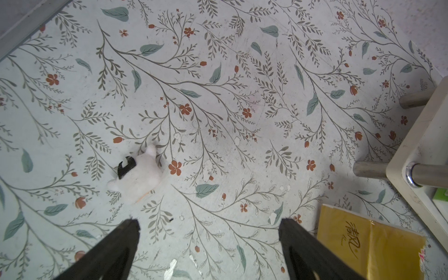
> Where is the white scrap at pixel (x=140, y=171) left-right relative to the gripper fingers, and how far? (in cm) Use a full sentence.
The TCP must translate sideways to align with the white scrap at pixel (x=140, y=171), by 8.0 cm to the left.
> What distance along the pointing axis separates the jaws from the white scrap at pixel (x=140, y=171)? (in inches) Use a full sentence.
Along where the gripper points, the separation between its tips and the white scrap at pixel (x=140, y=171) is 3.1 in.
